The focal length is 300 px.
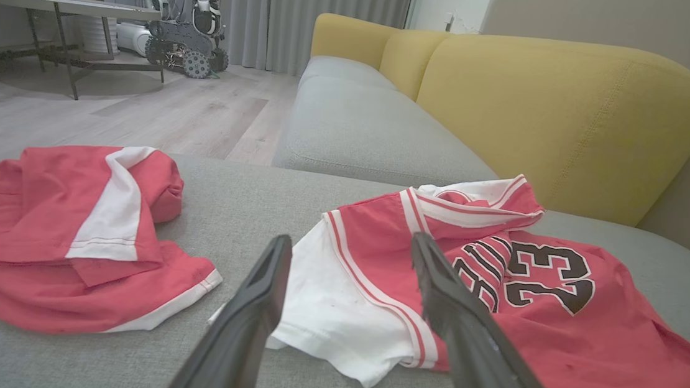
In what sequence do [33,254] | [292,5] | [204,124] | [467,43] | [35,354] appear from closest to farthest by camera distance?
[35,354], [33,254], [467,43], [204,124], [292,5]

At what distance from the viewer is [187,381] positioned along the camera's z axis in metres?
0.055

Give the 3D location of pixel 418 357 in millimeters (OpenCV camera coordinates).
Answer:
(51, 114, 202)

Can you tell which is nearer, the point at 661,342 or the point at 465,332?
the point at 465,332

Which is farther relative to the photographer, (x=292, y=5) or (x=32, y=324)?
(x=292, y=5)

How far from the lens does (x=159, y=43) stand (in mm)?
2510

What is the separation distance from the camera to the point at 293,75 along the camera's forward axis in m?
3.545

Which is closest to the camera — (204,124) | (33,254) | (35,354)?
(35,354)

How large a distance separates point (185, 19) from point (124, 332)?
311.3cm

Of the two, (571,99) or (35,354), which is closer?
(35,354)

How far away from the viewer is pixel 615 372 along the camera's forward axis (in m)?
0.221

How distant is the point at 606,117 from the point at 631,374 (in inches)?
22.07

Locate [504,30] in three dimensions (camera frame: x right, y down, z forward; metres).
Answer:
(0.785, -0.804, 1.516)

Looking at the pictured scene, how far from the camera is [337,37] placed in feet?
8.695

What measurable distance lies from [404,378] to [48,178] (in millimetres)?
318

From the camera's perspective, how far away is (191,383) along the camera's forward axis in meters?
0.055

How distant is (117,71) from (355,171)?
8.013 ft

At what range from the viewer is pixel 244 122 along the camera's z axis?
1.800 metres

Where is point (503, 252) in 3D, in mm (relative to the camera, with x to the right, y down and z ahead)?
(153, 57, 286)

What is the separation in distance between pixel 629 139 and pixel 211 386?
2.723ft

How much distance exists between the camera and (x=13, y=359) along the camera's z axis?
16.9cm

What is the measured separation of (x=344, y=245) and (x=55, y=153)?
26.2 centimetres

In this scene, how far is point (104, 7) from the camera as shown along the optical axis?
5.185 feet
